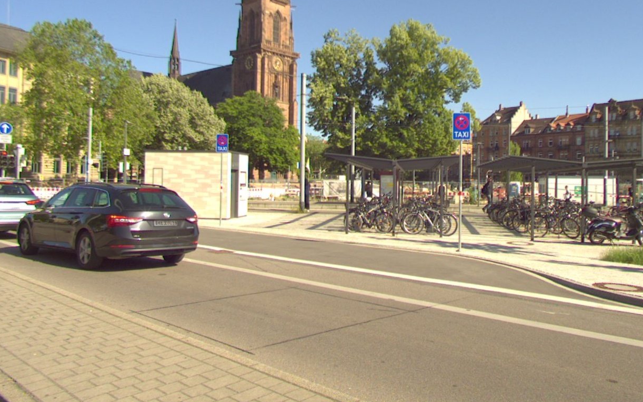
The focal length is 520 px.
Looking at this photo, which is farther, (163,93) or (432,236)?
(163,93)

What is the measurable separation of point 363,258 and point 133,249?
15.8ft

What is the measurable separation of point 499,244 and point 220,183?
12.1 meters

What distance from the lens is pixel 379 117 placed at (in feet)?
188

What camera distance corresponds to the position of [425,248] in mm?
13051

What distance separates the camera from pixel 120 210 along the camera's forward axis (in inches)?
345

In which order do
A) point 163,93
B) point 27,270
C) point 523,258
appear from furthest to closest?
point 163,93 → point 523,258 → point 27,270

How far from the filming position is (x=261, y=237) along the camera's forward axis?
1574 centimetres

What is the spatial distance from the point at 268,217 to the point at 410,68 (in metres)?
36.0

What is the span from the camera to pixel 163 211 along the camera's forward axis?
30.0 ft

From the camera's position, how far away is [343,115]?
60.9 meters

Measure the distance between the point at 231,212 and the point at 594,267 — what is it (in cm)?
1665

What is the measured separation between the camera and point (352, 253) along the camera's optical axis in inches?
478

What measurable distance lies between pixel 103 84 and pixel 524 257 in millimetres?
60464

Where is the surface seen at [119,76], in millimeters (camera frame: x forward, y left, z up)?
(63753, 24038, 14545)

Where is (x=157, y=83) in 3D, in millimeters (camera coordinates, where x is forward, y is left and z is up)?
(73794, 22669, 15922)

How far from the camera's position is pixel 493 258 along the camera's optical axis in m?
11.0

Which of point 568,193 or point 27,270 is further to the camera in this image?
point 568,193

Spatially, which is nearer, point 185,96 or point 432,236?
point 432,236

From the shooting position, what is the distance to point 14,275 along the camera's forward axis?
312 inches

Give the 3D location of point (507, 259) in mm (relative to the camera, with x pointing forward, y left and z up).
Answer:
(10920, -3929, -1203)

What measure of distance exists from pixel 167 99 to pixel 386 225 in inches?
2485

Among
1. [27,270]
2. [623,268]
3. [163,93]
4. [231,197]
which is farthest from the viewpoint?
[163,93]
